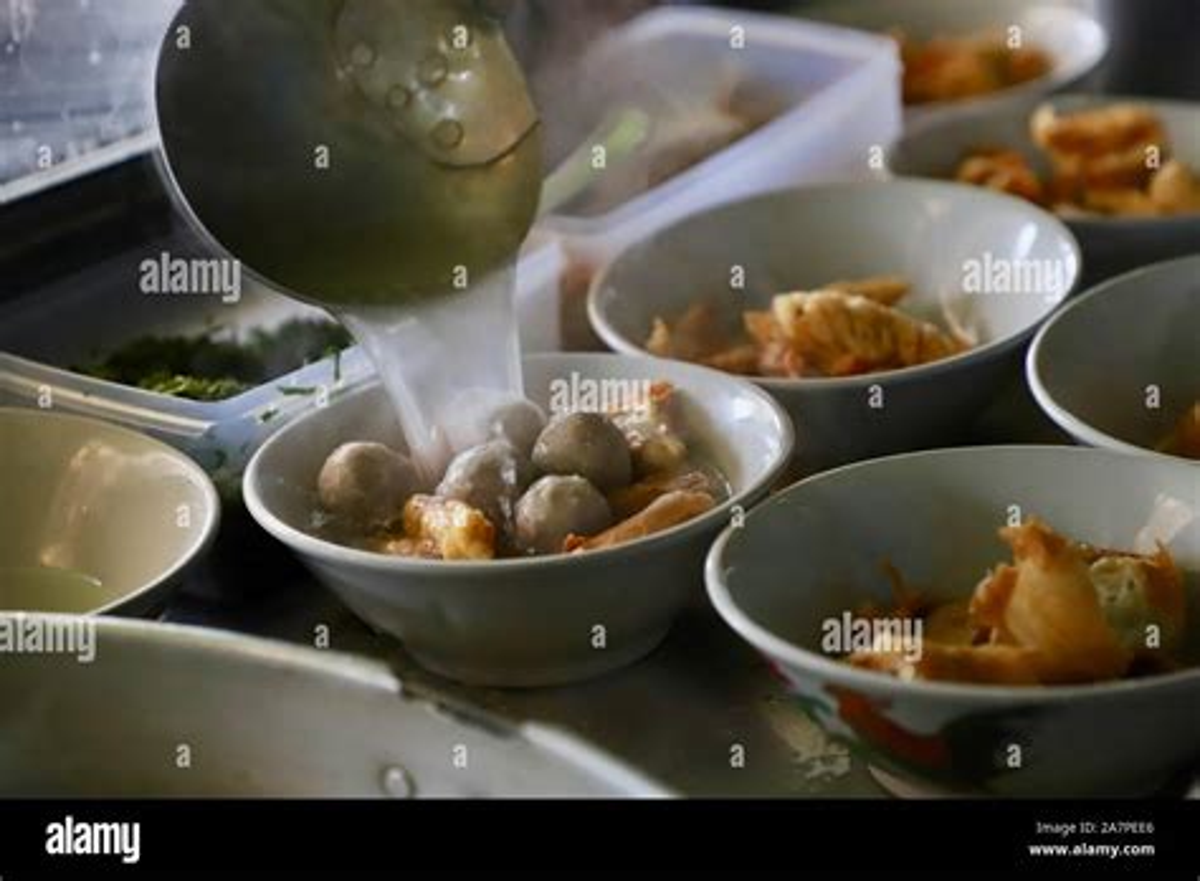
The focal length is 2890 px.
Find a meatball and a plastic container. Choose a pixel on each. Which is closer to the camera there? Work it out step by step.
Meatball: pixel (494, 421), depth ≈ 97.4 cm
Plastic container: pixel (697, 77), depth ≈ 127.0 cm
Depths: 97.4 < 127.0
Answer: meatball
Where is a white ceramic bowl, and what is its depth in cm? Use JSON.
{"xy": [545, 588], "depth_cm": 89.2}
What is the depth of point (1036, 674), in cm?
84.4
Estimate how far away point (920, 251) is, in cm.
114.1
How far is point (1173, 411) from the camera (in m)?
1.014
